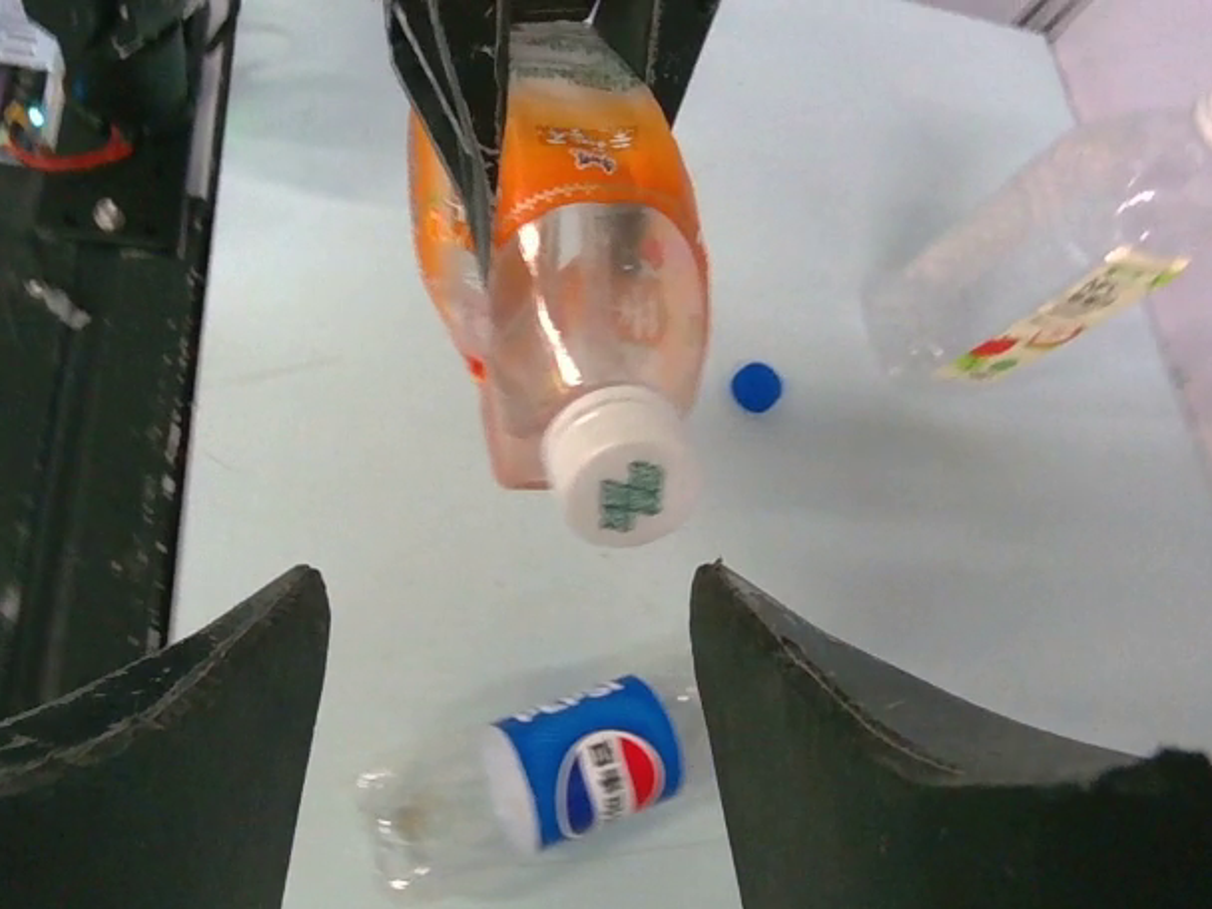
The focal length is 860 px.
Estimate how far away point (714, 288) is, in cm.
56.4
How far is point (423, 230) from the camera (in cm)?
27.7
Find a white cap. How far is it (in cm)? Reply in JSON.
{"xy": [622, 469], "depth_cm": 16.7}
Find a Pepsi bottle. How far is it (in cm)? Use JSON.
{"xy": [505, 792], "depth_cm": 36.6}
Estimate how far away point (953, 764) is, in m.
0.065
